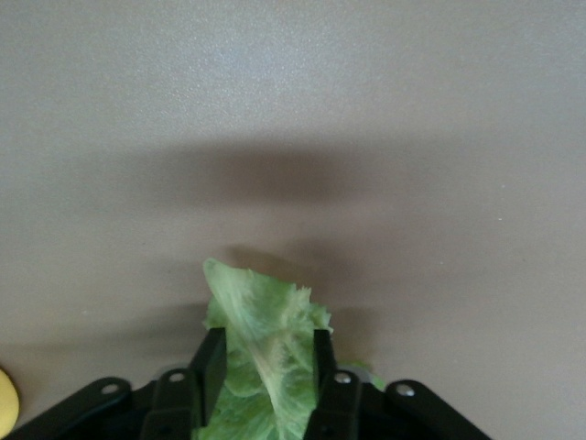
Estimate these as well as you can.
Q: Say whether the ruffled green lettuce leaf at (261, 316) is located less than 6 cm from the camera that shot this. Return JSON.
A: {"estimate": false}
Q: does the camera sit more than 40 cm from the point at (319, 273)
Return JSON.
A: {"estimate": false}
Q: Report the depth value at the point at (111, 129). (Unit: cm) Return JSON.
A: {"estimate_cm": 15.3}
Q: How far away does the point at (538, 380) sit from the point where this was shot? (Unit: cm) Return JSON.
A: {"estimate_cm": 20.7}
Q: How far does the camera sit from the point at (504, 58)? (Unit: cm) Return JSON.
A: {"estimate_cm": 15.5}
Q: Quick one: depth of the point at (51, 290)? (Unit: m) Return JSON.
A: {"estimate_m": 0.171}
